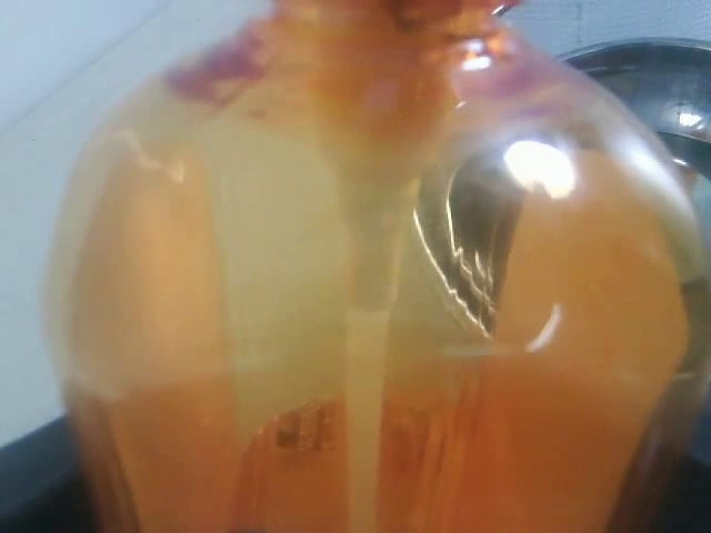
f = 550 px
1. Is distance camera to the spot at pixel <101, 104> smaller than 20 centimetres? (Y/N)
N
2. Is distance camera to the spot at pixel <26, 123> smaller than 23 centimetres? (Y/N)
N
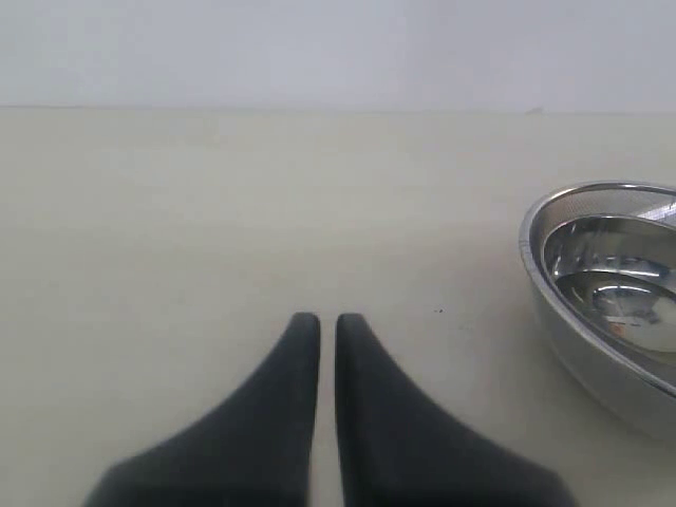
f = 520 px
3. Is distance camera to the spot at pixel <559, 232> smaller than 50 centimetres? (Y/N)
Y
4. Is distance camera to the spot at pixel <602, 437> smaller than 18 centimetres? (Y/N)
N
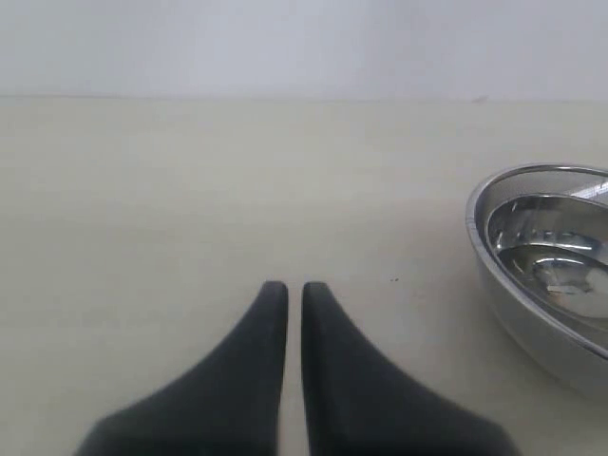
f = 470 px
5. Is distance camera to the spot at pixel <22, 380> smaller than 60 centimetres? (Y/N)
Y
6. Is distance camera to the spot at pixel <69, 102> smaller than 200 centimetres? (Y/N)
Y
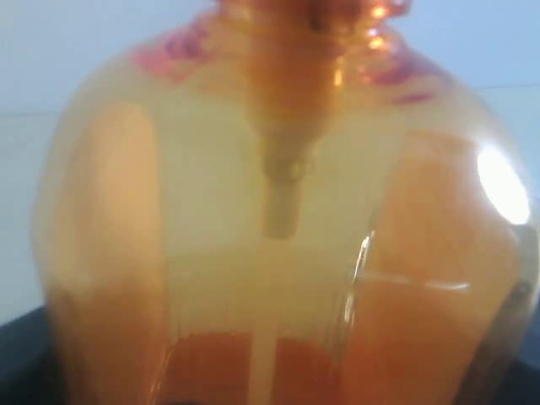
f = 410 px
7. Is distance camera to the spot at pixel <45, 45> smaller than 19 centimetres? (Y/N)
N
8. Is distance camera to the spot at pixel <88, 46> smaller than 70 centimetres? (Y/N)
Y
